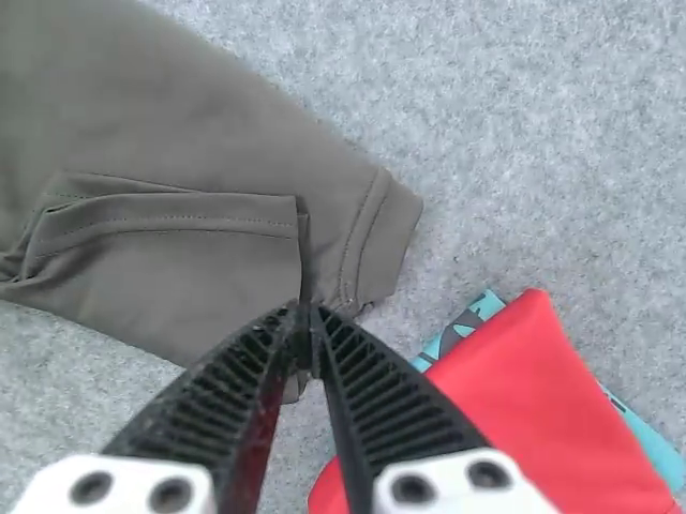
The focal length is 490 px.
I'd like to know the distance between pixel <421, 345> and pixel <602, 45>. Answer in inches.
That's roughly 7.0 in.
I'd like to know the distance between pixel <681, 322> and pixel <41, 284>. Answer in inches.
That's roughly 13.4 in.
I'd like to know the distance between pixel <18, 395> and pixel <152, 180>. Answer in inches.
That's roughly 4.8 in.
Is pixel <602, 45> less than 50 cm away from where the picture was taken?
yep
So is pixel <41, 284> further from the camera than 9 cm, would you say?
yep
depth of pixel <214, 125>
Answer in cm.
Its depth is about 22.1 cm.
